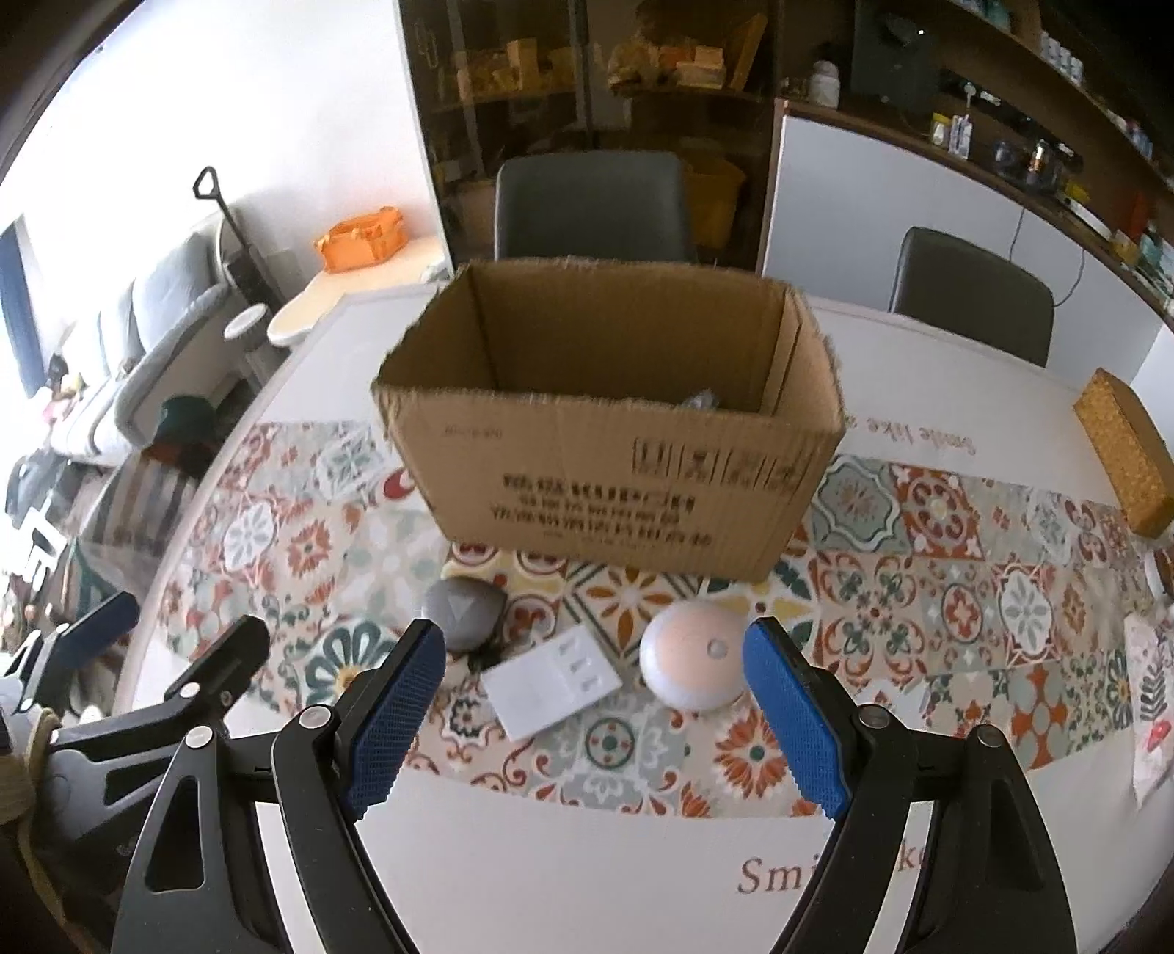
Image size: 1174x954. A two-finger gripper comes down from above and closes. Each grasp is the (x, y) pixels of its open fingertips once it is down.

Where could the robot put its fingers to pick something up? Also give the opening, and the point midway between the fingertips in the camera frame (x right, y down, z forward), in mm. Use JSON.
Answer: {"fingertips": [[527, 641], [580, 734]], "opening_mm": 70, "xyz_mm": [-26, 113, 266]}

